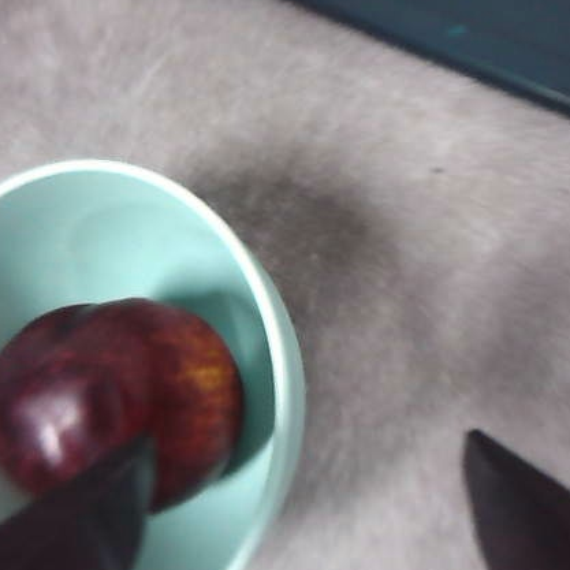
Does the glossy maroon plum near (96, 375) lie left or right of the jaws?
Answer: Confirmed: left.
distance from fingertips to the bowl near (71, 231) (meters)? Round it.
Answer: 0.10 meters in a straight line.
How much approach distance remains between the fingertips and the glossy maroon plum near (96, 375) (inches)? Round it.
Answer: About 1 inch, forward only.
